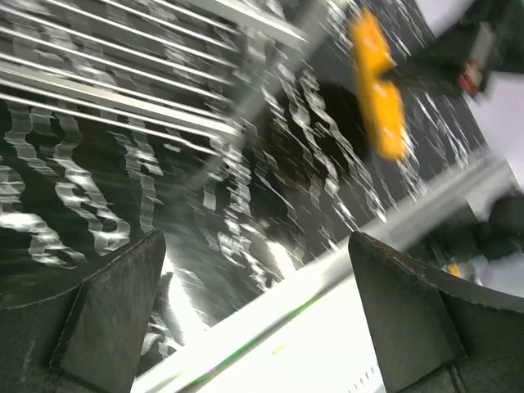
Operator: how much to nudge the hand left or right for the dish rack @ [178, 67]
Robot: It comes to 0.101 m to the left.
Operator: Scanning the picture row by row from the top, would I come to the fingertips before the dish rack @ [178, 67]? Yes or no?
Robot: No.
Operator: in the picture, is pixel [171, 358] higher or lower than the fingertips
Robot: Pixel [171, 358] is lower in the picture.
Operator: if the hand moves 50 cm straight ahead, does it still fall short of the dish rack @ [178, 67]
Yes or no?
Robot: No.
